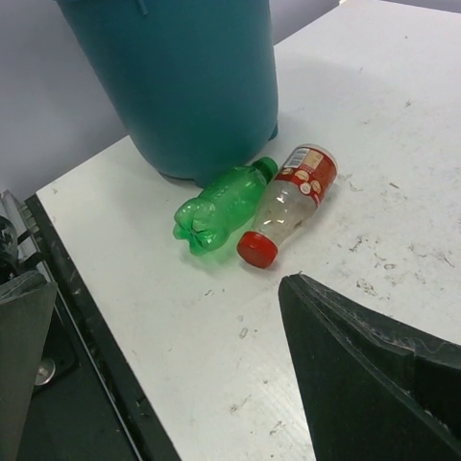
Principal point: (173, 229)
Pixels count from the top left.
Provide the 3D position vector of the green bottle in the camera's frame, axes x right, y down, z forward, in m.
(0.043, -0.017, 0.436)
